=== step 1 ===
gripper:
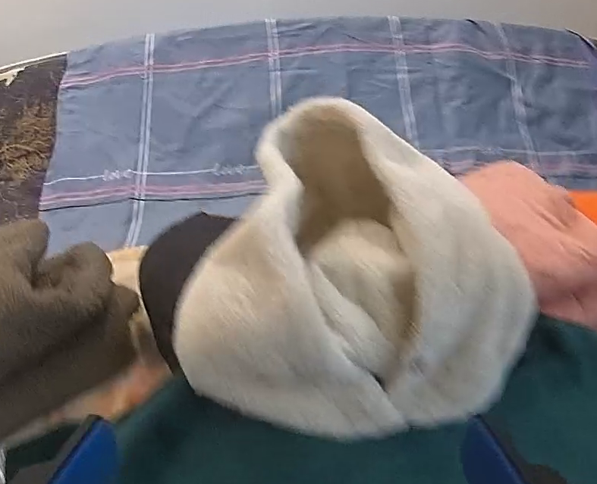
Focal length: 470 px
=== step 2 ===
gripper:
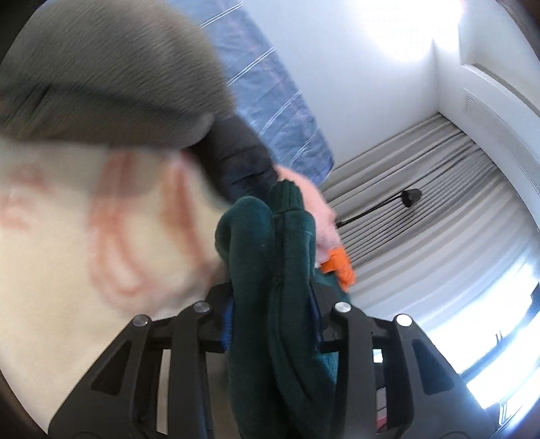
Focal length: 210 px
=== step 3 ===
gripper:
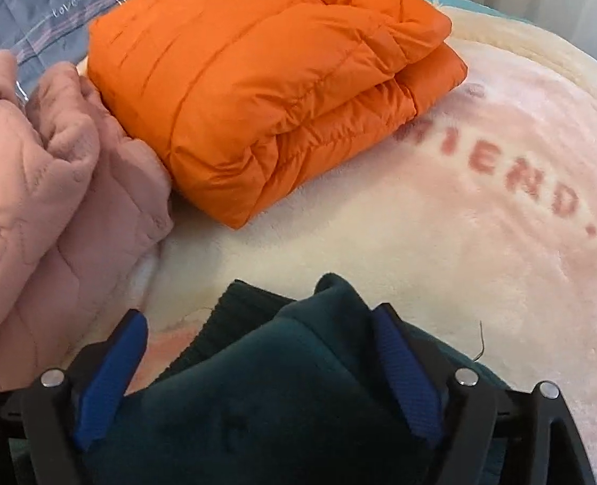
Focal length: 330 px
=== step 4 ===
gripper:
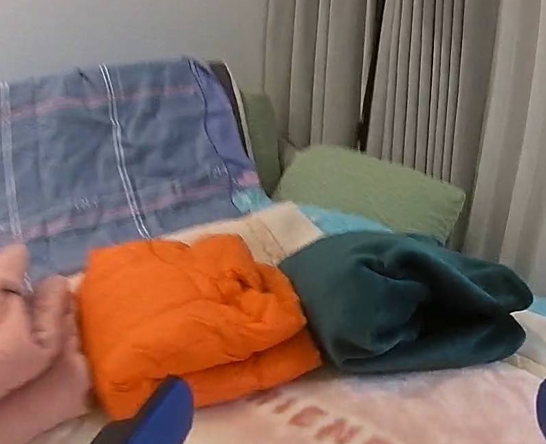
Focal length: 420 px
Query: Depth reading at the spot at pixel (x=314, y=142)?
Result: Maybe 142.2 centimetres.
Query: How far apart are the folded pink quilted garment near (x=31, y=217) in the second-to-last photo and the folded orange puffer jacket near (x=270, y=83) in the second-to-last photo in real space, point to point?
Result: Approximately 12.5 centimetres.
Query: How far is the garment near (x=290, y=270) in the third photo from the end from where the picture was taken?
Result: It's 9.6 centimetres away.
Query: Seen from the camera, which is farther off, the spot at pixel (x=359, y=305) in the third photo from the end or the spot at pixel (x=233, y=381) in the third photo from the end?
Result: The spot at pixel (x=359, y=305) in the third photo from the end is further away.
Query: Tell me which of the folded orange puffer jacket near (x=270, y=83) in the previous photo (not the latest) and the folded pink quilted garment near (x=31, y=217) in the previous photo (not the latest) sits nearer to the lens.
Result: The folded pink quilted garment is in front.
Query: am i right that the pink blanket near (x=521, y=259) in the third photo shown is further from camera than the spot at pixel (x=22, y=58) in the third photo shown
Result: No.
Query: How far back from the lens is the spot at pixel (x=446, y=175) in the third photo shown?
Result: Close to 19.8 centimetres.
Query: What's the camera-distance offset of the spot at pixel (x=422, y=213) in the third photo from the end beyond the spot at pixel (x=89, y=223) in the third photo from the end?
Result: By about 118.5 centimetres.
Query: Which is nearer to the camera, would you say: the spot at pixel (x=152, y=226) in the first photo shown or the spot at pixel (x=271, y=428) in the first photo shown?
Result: It's the spot at pixel (x=271, y=428) in the first photo shown.
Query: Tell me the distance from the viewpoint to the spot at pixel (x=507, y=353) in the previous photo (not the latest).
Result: Roughly 15.1 centimetres from the viewpoint.
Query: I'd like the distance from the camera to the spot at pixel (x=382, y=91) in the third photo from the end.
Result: Close to 131.0 centimetres.
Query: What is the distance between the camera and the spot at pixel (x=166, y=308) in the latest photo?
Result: About 41.2 centimetres.
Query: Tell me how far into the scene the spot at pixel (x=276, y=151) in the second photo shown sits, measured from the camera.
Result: It's roughly 115.4 centimetres from the lens.
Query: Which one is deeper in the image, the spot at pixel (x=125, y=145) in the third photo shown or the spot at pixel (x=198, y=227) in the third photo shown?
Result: the spot at pixel (x=198, y=227) in the third photo shown
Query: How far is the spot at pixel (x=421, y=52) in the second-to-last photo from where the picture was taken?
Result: Somewhere near 17.5 centimetres.
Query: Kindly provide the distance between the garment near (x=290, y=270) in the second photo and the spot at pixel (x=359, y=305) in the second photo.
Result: 152.8 centimetres or so.
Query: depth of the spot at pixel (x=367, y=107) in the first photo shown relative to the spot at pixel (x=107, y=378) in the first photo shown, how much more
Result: Just about 68.5 centimetres.
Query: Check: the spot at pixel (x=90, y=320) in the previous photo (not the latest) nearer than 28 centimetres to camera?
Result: Yes.
